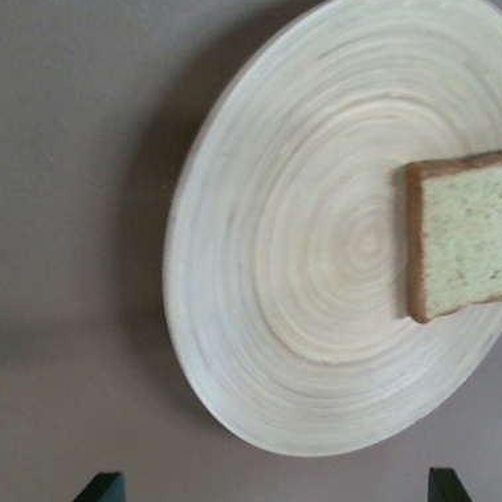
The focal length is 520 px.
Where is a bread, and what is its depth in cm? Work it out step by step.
Position in the image: (497, 220)
Edges: (498, 151), (501, 298)
Apparent size = √((501 - 498)² + (298 - 151)²) = 147 px
Physical size ≈ 11.0 cm
Distance from the camera = focal length · physical size / apparent size = 520 · 11.0 / 147 = 38.9 cm
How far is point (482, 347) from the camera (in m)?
0.425
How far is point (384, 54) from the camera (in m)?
0.281
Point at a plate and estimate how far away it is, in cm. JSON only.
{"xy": [300, 347], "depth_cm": 34.1}
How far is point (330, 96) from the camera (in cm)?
27.7
